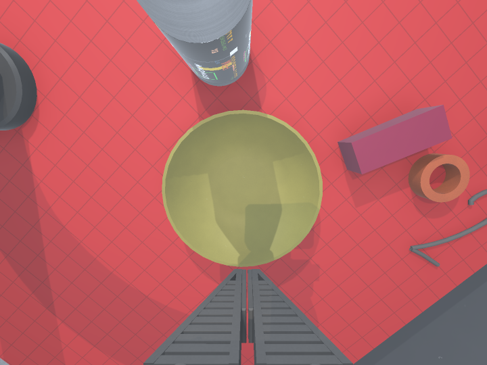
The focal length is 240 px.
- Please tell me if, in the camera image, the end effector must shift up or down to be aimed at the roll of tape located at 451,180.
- Up
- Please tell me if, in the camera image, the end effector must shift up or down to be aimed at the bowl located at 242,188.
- Up
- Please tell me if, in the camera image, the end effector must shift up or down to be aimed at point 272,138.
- Up
